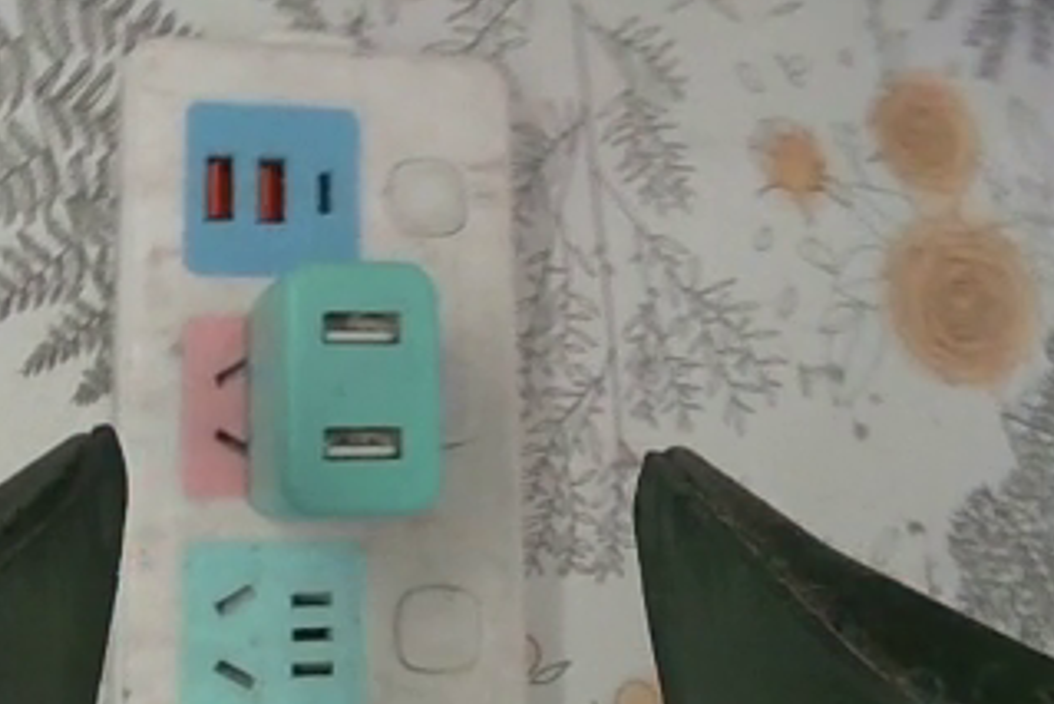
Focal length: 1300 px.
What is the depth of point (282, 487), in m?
0.200
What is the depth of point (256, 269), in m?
0.249
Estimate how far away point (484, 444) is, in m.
0.253
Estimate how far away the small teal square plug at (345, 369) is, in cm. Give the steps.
True size: about 4.0 cm
Opposite edges: (345, 262), (345, 520)
Apparent size = 520 - 262 = 258 px
Distance from the camera = focal length * true size / apparent size = 1300 * 4.0 / 258 = 20.2 cm
